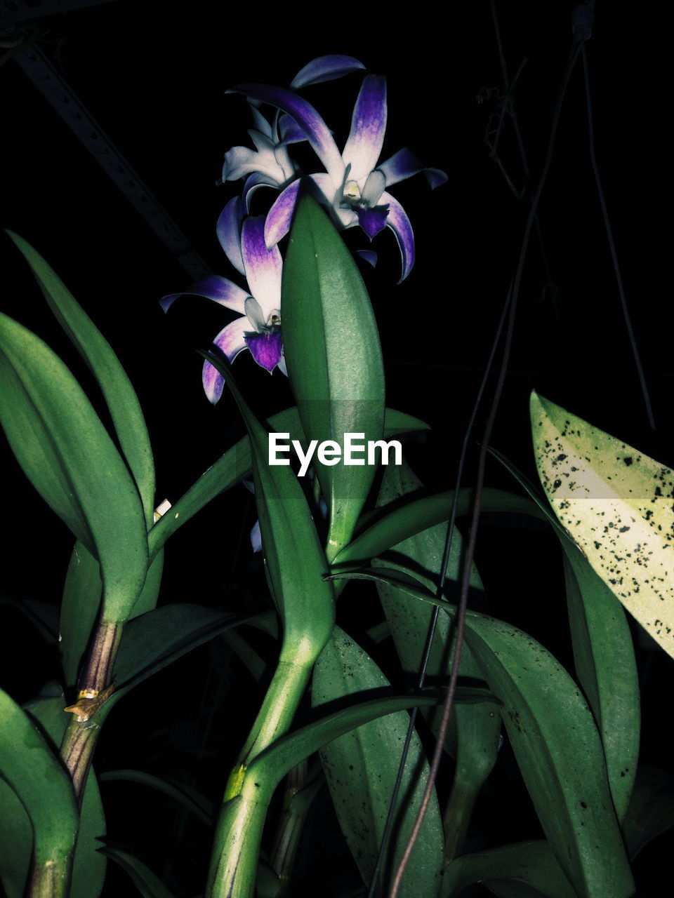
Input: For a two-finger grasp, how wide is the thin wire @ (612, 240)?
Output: Roughly 0.2 cm
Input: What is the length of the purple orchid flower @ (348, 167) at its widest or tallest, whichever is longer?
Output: Roughly 8.1 cm
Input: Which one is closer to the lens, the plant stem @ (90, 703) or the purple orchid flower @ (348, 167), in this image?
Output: The plant stem
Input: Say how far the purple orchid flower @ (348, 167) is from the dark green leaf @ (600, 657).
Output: Roughly 18.8 cm
